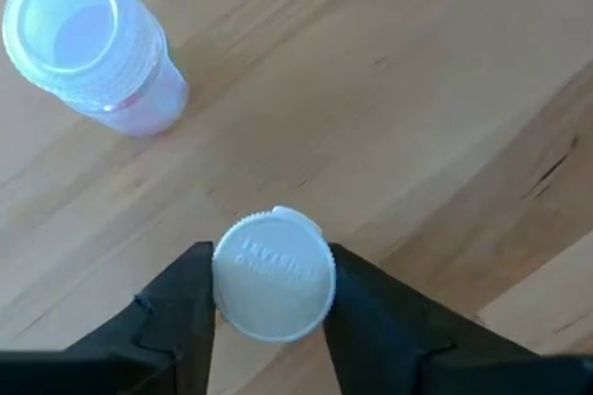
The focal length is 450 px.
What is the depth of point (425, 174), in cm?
14.7
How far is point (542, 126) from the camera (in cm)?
14.5
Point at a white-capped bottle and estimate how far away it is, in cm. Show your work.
Position in the image: (85, 39)
Edges: (53, 93), (142, 4)
Size in the image = sqrt((142 - 53)^2 + (93 - 4)^2) = 126 px
Real size: about 3.0 cm
Distance from the camera = focal length * real size / size in the image = 450 * 3.0 / 126 = 10.7 cm
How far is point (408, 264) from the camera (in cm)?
14.7
